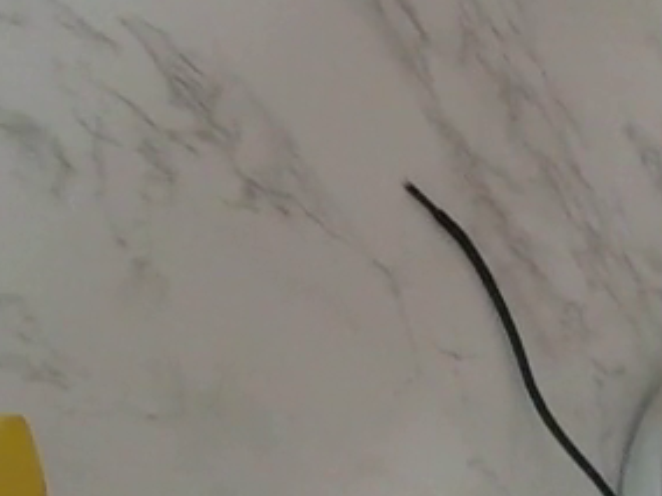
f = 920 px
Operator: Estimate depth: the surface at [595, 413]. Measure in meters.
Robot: 0.404 meters, roughly.
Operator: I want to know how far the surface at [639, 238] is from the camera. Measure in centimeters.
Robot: The surface at [639, 238] sits about 47.3 centimeters away.
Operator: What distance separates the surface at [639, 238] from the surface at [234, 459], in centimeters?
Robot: They're about 28.9 centimeters apart.
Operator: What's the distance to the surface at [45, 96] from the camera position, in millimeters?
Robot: Estimated at 245 millimeters.
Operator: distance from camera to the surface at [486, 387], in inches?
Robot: Around 13.9 inches.
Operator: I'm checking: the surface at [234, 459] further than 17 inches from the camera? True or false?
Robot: false
